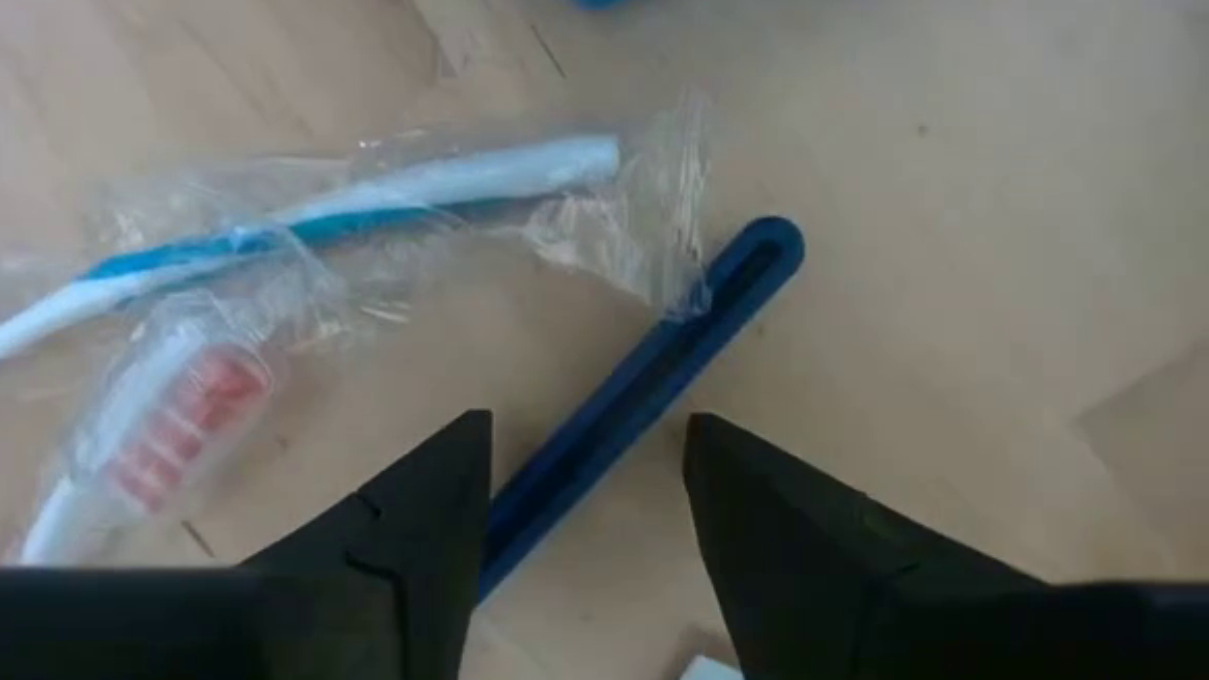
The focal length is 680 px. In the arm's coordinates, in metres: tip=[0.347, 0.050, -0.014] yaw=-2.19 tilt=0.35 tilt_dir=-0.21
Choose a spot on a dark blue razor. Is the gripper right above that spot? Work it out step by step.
Dark blue razor: pixel (650, 411)
Where the gripper would land: (604, 435)
Error right in the image ~ 0.007 m
Error up in the image ~ 0.005 m
Image right, in the arm's axes = (cos(yaw), sin(yaw)) = (cos(-2.19), sin(-2.19)) = (-0.580, -0.814)
Image up, in the arm's axes = (-sin(yaw), cos(yaw)) = (0.814, -0.580)
Move = error right * image right + error up * image up = 0.007 * (-0.580, -0.814) + 0.005 * (0.814, -0.580) = (0.000, -0.009) m
Target = tip + move = (0.347, 0.050) + (0.000, -0.009) = (0.347, 0.041) m
Length of the move = sqrt(0.000**2 + (-0.009)**2) = 0.009 m
Lined up (within 0.02 m)? 0.009 < 0.02, so yes
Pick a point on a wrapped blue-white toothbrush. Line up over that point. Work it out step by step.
Wrapped blue-white toothbrush: pixel (297, 224)
Where the gripper would land: (604, 435)
Error right in the image ~ -0.050 m
Error up in the image ~ 0.034 m
Image right, in the arm's axes = (cos(yaw), sin(yaw)) = (cos(-2.19), sin(-2.19)) = (-0.580, -0.814)
Image up, in the arm's axes = (-sin(yaw), cos(yaw)) = (0.814, -0.580)
Move = error right * image right + error up * image up = -0.050 * (-0.580, -0.814) + 0.034 * (0.814, -0.580) = (0.057, 0.021) m
Target = tip + move = (0.347, 0.050) + (0.057, 0.021) = (0.404, 0.071) m
Length of the move = sqrt(0.057**2 + 0.021**2) = 0.061 m
Lined up before moving (within 0.02 m)? 0.061 >= 0.02, so no
